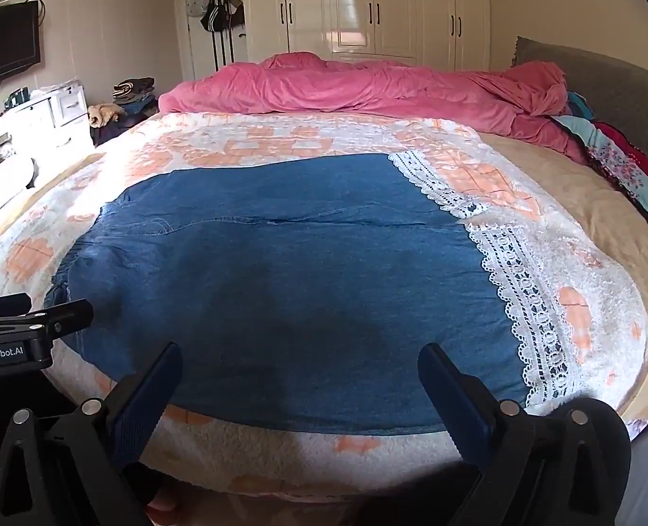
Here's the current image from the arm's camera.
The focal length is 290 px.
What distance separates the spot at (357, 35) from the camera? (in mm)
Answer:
2064
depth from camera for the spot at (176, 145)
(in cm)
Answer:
58.1
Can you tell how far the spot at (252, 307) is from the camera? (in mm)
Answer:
216
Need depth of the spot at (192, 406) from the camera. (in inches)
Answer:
6.6
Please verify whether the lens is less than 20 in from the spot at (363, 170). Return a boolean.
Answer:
true
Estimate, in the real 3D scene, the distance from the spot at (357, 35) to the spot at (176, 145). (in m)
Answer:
2.427
